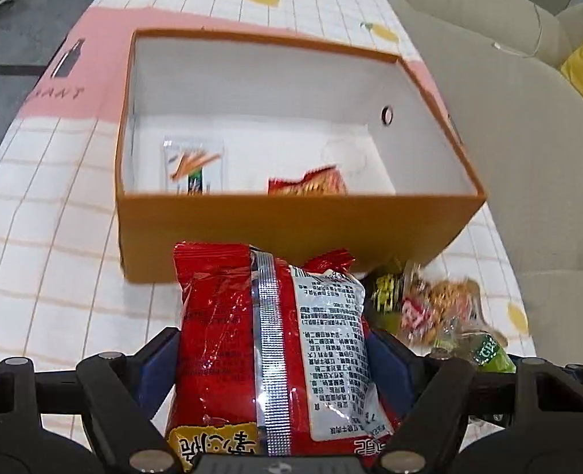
Find the depth of the spot at pixel (402, 127).
a. 0.325 metres
b. 0.649 metres
c. 0.459 metres
c
What is the distance between the camera and the spot at pixel (112, 441)?
a. 0.126 metres
b. 0.089 metres
c. 0.063 metres
c
Tell me the distance between the camera and the spot at pixel (125, 430).
a. 0.101 metres
b. 0.228 metres
c. 0.152 metres
d. 0.067 metres
d
Please report the distance between the lens and the spot at pixel (488, 31).
a. 0.264 metres
b. 0.505 metres
c. 0.966 metres
c
Looking at this photo, what's the depth of the spot at pixel (260, 103)?
a. 0.467 metres
b. 0.691 metres
a
Please report the distance between the lens and the spot at pixel (362, 228).
a. 0.229 metres
b. 0.328 metres
b
In this photo, does the spot at pixel (267, 416) lie less than 0.2 metres from the point the shot was taken from?
a. No
b. Yes
b
